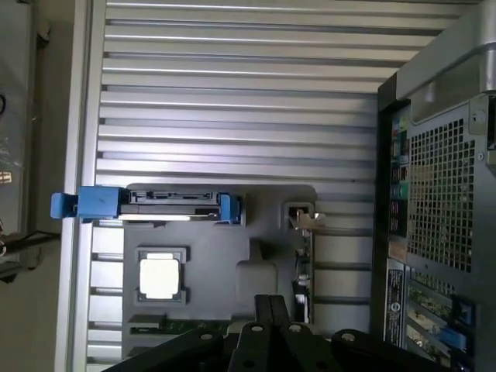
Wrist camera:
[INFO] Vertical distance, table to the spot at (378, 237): 1.5 centimeters
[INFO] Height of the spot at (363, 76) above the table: 0.0 centimeters
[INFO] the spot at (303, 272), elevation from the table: 7.3 centimeters
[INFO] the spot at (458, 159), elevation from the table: 12.7 centimeters
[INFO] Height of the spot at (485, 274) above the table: 15.3 centimeters
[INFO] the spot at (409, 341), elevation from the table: 3.4 centimeters
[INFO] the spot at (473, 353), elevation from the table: 14.4 centimeters
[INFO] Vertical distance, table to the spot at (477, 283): 14.6 centimeters
